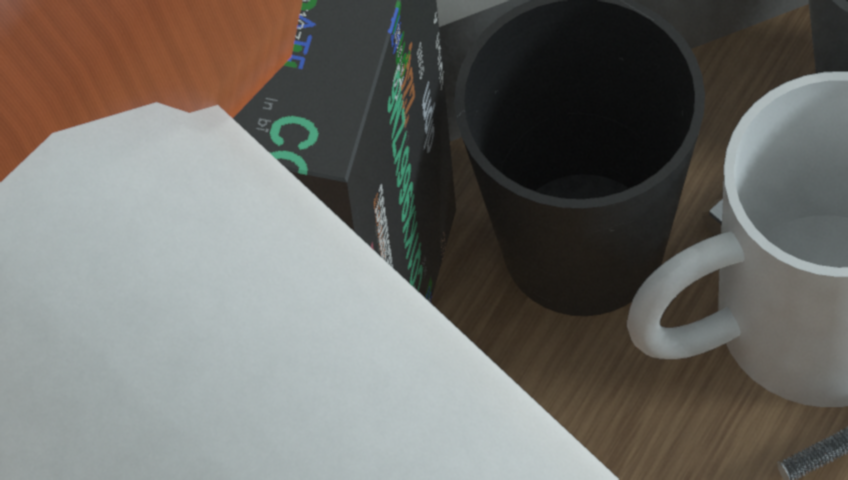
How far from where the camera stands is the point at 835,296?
1083 millimetres

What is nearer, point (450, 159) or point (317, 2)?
point (317, 2)

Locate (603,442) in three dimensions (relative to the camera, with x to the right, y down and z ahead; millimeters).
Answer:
(58, 65, 1151)

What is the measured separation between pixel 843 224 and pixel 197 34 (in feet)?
2.301

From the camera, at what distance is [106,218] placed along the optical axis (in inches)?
19.07

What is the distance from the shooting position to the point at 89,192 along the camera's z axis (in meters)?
0.484

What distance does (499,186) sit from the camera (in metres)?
1.090

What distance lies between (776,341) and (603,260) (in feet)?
0.197

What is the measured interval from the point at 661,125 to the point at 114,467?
2.216ft

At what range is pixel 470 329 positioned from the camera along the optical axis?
1.173m

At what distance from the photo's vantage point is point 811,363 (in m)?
1.126

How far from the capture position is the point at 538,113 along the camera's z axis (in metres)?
1.159

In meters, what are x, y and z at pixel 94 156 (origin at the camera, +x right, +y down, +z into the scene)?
(-0.045, -0.011, 0.486)

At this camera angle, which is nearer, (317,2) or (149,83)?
(149,83)

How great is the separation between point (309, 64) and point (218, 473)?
52.9 cm

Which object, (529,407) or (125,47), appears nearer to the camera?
(125,47)

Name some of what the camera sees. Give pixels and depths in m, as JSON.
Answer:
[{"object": "cup", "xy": [580, 138], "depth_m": 1.176}]

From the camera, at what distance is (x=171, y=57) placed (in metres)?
0.496
